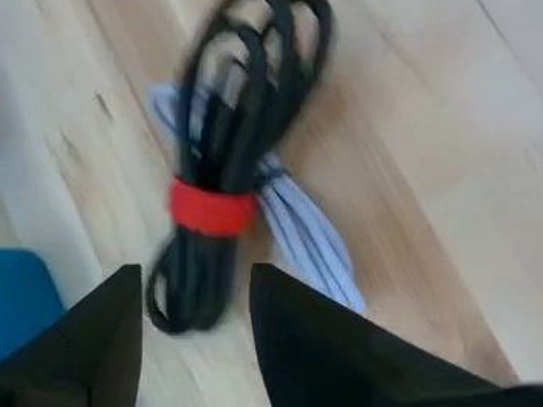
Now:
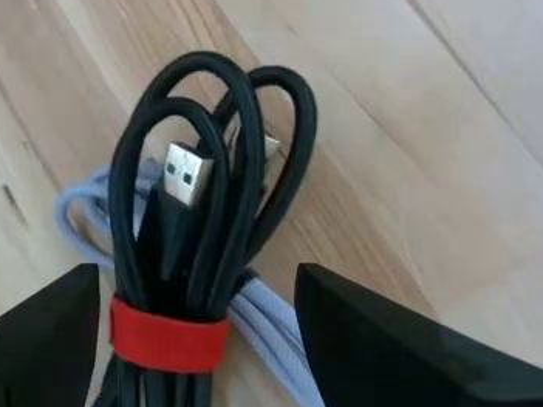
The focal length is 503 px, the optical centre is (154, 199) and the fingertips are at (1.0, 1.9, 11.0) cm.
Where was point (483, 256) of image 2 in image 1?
[463, 155]
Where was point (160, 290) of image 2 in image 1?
[205, 171]
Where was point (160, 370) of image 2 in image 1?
[201, 234]
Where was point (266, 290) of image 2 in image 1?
[289, 182]
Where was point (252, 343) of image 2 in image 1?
[272, 227]
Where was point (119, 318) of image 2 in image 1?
[176, 191]
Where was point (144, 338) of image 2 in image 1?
[192, 208]
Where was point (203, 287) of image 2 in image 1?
[236, 170]
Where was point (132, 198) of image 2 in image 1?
[190, 102]
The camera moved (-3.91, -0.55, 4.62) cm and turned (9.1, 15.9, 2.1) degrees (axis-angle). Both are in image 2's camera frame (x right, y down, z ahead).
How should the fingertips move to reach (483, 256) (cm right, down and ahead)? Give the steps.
Same point in image 1: (463, 155)
Lens distortion: small
Without the rotation = (463, 155) rotated by (-9.1, -15.9, -2.1) degrees = (294, 228)
Shift in x = 294 - 483 = -189 px
Pixels from centre = 294 - 154 = 140 px
Depth = (focal length · move right - pixels from centre · move ahead) / shift = (503 · (-3.91) - 140 · 4.62) / (-189) = (-1966.73 - 646.8) / (-189) = -2613.53 / (-189) = 13.8 cm
Right of the camera = (x - centre x) · depth / focal length = (483 - 154) · 13.8 / 503 = 9.0 cm
Down from the camera = (y - centre y) · depth / focal length = (256 - 199) · 13.8 / 503 = 1.6 cm
Offset = (right, down, depth) - fingertips = (9.0, 1.6, 13.8) - (1.0, 1.9, 11.0) = (8.0, -0.3, 2.8) cm
Between the fingers? no
